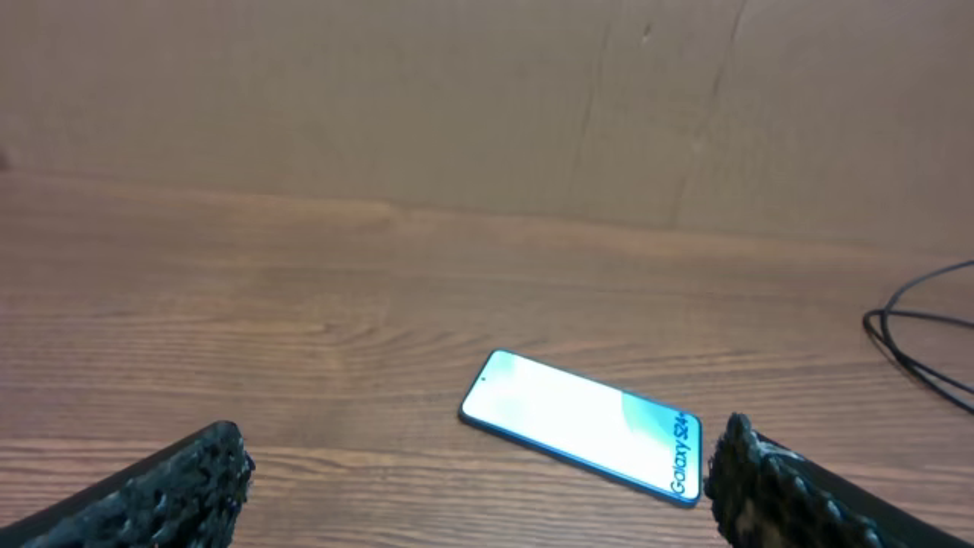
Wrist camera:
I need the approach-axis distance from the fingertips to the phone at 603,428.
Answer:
18.2 centimeters.
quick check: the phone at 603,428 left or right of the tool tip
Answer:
Right.
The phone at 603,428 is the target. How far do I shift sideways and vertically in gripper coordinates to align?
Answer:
Right: 7.8 centimeters, down: 16.7 centimeters.
